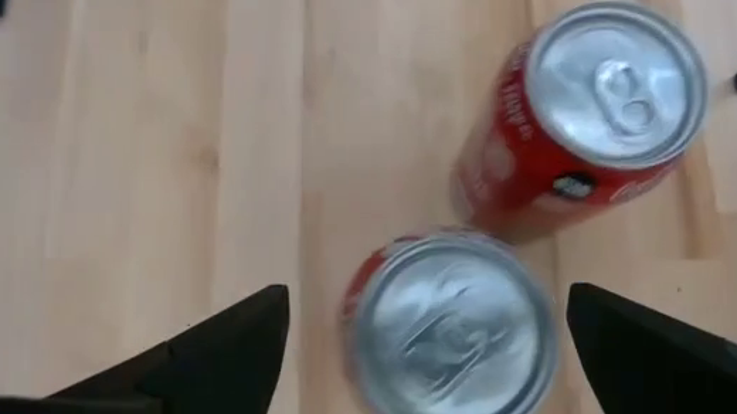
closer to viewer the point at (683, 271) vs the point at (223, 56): point at (683, 271)
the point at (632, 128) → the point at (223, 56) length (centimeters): 22.7
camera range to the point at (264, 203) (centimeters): 25.6
